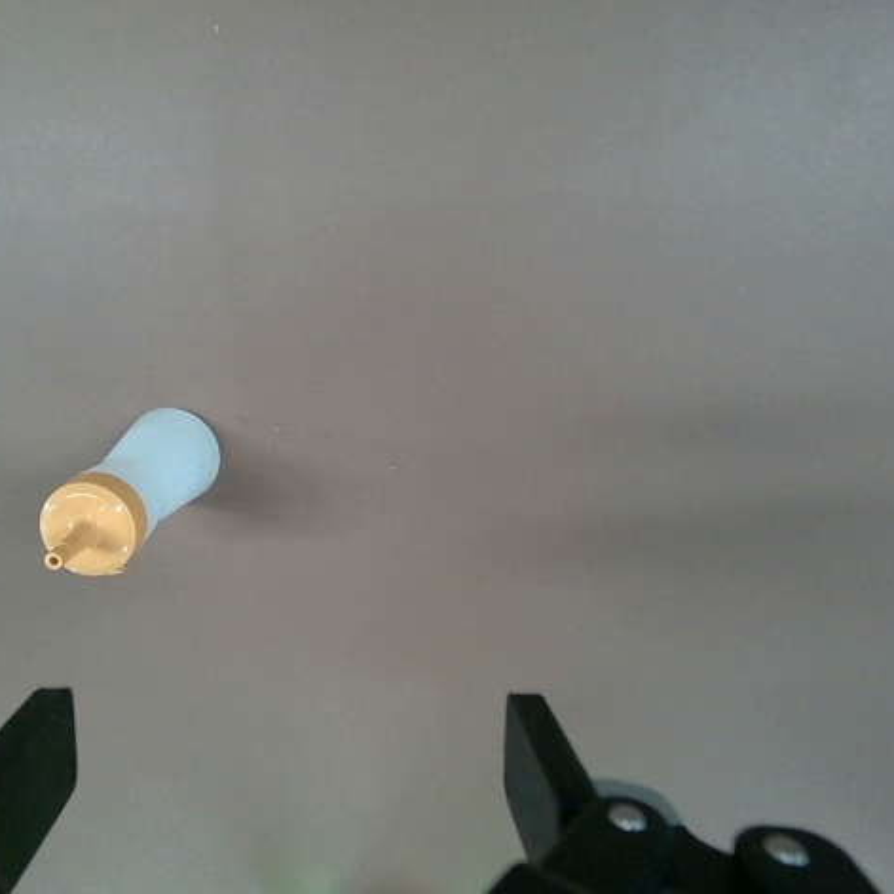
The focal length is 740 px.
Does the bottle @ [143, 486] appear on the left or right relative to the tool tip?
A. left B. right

A.

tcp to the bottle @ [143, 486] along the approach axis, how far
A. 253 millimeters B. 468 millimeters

A.

